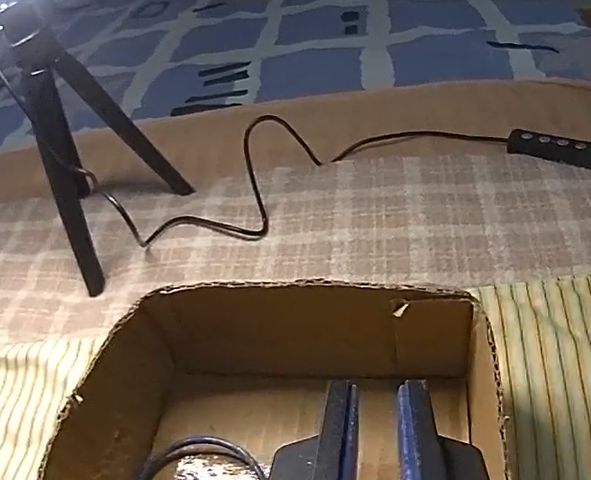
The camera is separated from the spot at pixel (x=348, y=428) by 0.10 metres.
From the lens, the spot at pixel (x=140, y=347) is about 0.26 metres away.
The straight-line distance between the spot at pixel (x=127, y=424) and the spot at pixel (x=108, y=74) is 0.56 metres.
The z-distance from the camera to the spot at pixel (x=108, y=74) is 0.69 metres.
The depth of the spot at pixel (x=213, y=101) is 0.57 metres.
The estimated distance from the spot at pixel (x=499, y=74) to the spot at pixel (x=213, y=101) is 0.29 metres.
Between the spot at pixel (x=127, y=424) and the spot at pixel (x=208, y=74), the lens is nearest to the spot at pixel (x=127, y=424).
